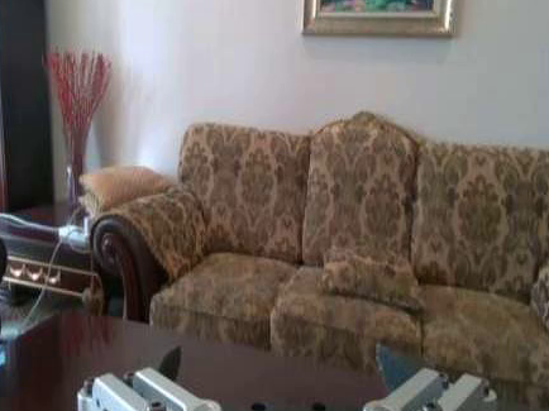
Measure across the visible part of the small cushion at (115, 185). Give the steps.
Actual size ≈ 44.8 cm
Endpoints: (81, 197), (155, 172)
Size in pixels = sqrt((155 - 81)^2 + (197 - 172)^2) = 78 px
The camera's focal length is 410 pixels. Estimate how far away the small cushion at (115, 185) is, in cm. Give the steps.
Distance = focal length * actual size / size in pixels = 410 * 44.8 / 78 = 235.5 cm
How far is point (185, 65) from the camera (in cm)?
259.8
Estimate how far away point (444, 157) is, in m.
2.005
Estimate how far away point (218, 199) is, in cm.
227.8
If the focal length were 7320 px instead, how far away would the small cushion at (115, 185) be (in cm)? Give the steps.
Distance = focal length * actual size / size in pixels = 7320 * 44.8 / 78 = 4204.3 cm
